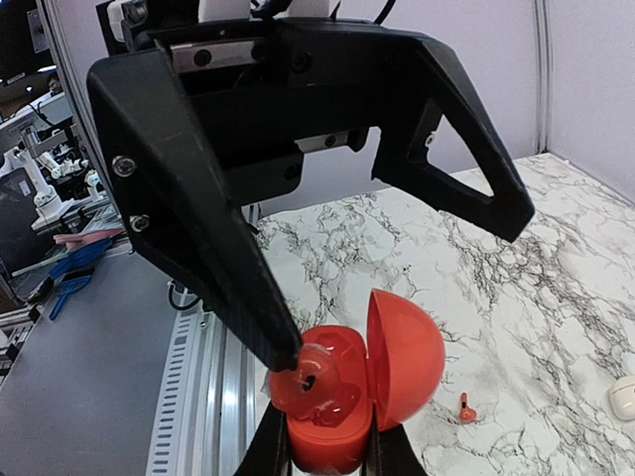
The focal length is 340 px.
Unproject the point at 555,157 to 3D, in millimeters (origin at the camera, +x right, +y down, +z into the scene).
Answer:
(580, -184, 645)

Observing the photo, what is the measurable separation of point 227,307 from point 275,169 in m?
0.069

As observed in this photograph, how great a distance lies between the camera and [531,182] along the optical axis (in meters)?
0.575

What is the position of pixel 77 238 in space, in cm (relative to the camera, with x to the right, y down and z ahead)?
(-54.2, 0.7, 67.5)

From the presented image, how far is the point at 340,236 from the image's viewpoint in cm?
56.8

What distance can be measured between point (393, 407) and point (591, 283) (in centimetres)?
45.7

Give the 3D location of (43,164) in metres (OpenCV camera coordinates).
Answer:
(-0.969, -0.260, 0.965)

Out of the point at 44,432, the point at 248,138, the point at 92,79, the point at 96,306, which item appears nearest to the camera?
the point at 92,79

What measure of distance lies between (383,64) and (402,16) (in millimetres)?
597

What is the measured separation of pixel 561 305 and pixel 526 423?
0.554 ft

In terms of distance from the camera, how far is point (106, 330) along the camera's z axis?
0.484 metres

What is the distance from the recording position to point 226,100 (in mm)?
106

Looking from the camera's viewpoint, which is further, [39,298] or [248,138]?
[39,298]

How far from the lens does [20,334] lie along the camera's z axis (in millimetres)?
510

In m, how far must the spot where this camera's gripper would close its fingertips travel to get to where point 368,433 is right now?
0.030

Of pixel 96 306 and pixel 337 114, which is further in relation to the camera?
pixel 96 306

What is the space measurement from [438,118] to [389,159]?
2.8cm

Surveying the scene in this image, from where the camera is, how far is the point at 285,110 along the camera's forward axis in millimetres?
120

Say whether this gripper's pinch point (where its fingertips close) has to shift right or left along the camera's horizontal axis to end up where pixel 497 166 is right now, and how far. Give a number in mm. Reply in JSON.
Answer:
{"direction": "right", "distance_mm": 59}

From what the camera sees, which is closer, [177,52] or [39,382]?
[177,52]

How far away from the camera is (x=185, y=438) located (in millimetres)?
308

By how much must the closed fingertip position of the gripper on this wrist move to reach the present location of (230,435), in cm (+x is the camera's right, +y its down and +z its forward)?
(-8.2, 15.5, 21.1)

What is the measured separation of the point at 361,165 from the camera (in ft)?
2.340

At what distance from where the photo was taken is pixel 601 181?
538 mm

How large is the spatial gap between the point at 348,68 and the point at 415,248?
16.57 inches

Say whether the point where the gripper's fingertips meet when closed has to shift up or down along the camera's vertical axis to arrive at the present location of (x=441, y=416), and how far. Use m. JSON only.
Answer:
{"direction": "down", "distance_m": 0.120}

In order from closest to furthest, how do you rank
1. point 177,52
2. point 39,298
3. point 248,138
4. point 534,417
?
point 177,52, point 248,138, point 534,417, point 39,298
